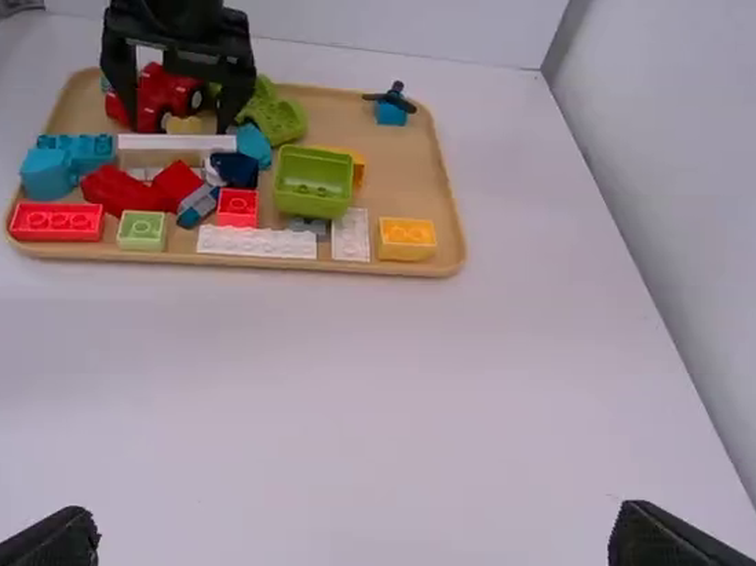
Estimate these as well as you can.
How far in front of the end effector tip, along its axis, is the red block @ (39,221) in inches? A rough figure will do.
14 inches
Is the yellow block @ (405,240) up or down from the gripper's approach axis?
down
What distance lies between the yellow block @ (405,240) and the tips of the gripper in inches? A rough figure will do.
15 inches
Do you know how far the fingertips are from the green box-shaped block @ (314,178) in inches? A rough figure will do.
17 inches
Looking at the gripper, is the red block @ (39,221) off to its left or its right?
left
